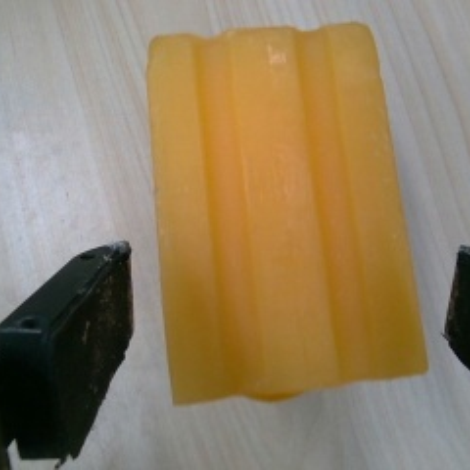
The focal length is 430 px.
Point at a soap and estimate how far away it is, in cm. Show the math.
Location: (290, 304)
Opposite edges: (266, 29), (299, 391)
Size in the image = sqrt((299 - 266)**2 + (391 - 29)**2) = 364 px
Actual size ~ 10.5 cm
Depth = focal length * actual size / size in the image = 430 * 10.5 / 364 = 12.4 cm
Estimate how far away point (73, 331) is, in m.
0.069
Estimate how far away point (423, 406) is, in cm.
19.8
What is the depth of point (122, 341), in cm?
8.9
